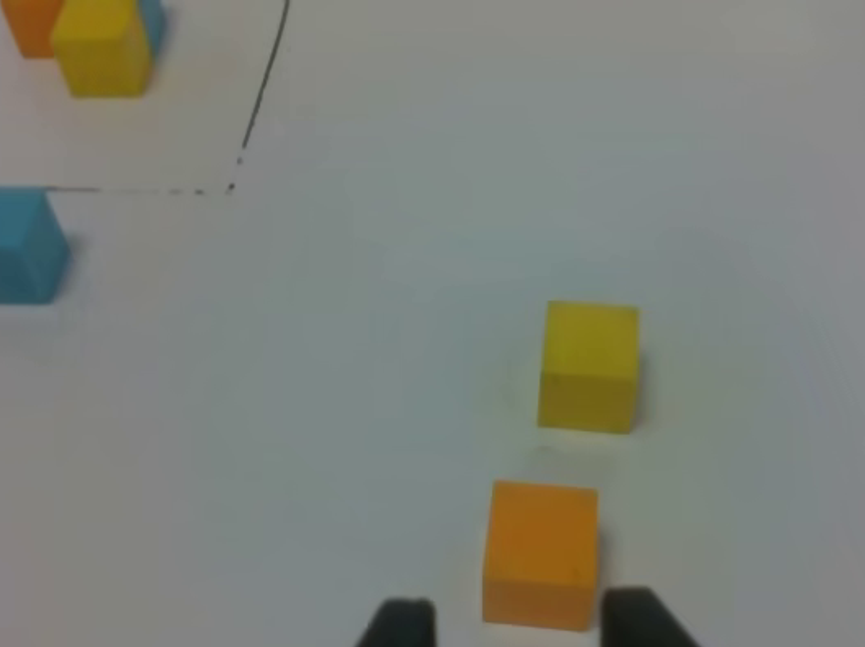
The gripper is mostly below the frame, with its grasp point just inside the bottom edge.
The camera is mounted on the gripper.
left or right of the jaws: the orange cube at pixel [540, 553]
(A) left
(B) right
B
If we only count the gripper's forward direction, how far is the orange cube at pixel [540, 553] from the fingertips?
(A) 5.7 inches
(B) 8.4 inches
B
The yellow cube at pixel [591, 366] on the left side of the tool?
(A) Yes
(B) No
B
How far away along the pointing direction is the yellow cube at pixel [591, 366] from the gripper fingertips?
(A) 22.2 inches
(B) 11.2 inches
B
